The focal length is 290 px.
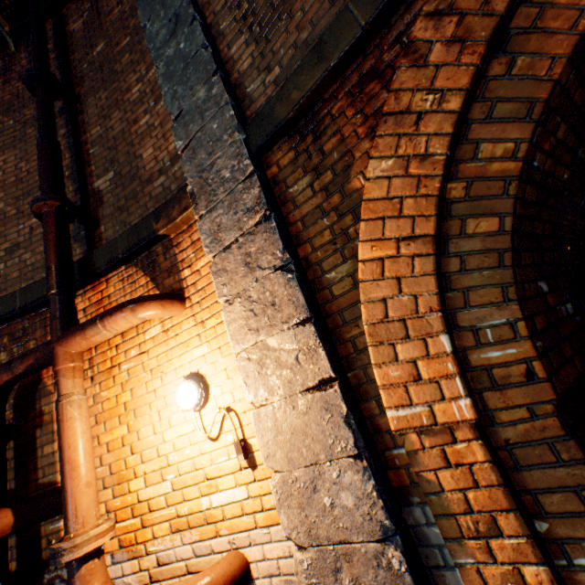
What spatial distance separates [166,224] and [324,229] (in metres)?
1.61

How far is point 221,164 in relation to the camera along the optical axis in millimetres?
2342

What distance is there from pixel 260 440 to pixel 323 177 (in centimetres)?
179

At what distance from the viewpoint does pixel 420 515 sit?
1514mm

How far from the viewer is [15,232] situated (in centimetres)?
363

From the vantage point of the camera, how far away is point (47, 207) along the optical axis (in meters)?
2.96

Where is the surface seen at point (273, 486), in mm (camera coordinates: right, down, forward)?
(-114, 1178, 1773)

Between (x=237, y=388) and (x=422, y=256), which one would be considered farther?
(x=237, y=388)

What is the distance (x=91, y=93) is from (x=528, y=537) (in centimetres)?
584

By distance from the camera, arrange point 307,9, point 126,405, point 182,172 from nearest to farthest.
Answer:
point 307,9 < point 126,405 < point 182,172

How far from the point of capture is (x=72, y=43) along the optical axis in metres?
4.38

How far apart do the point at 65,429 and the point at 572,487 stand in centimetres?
313

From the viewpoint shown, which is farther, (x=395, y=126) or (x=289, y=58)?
(x=289, y=58)

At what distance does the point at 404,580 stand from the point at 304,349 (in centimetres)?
116

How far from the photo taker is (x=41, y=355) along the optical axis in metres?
2.54

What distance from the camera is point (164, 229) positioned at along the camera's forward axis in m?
2.75

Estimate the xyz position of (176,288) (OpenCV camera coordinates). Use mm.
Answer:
(-1064, -38, 2691)

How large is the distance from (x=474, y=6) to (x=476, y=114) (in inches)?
17.5

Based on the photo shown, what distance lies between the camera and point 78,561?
200 cm

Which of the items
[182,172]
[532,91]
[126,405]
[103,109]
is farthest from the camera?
[103,109]

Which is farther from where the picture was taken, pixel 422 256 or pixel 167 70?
pixel 167 70

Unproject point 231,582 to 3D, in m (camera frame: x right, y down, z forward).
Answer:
(-0.38, 1.83, 1.84)

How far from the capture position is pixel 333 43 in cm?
189
